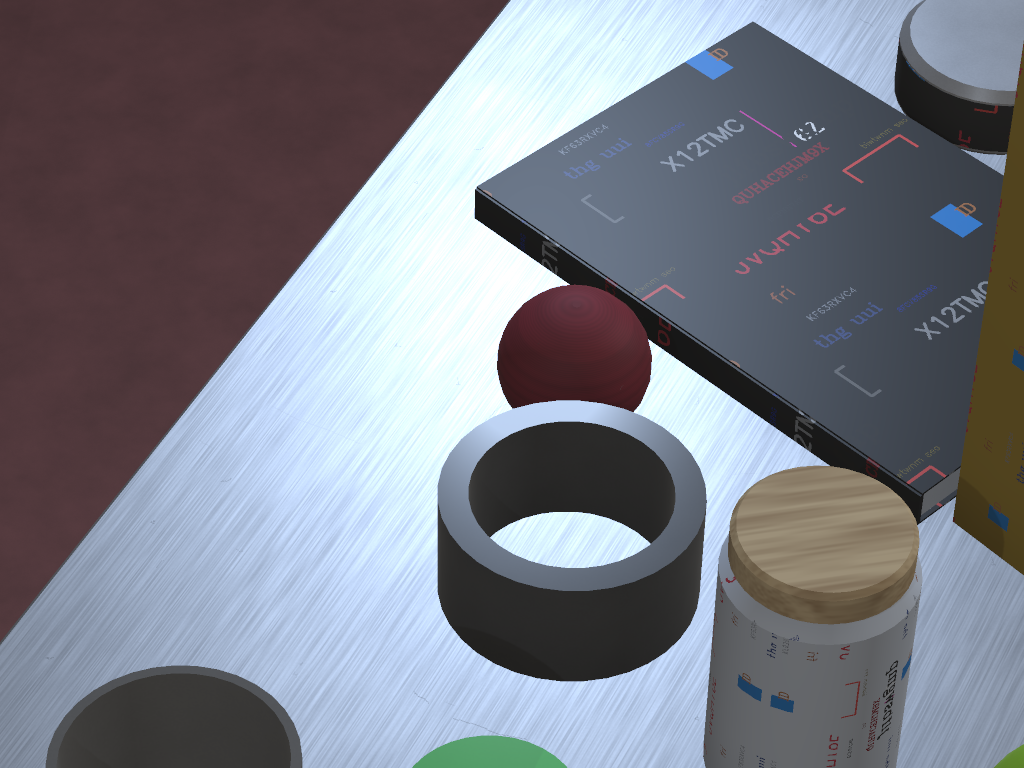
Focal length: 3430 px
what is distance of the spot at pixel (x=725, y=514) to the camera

4.3 feet

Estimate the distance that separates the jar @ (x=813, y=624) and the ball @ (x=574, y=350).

0.7 feet

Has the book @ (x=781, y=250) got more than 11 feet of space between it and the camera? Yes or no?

No

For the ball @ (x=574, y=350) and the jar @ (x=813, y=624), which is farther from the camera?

The ball

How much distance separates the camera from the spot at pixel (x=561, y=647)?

4.1 feet

